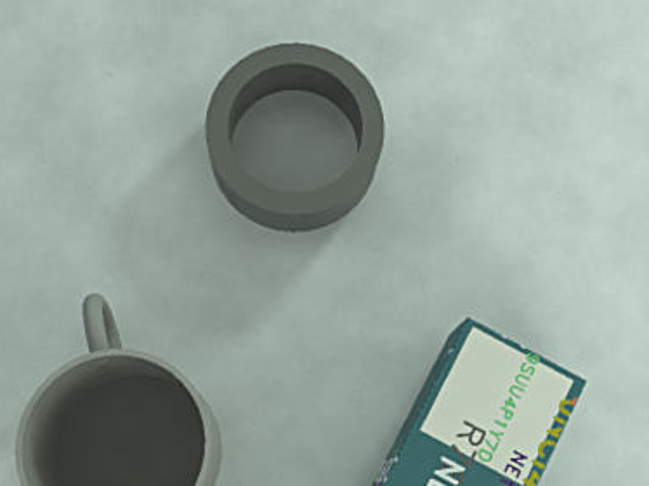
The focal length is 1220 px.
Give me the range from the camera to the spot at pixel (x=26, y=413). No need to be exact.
About 60 cm

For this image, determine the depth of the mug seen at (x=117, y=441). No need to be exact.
About 70 cm

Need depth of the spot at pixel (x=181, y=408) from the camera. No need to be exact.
About 70 cm

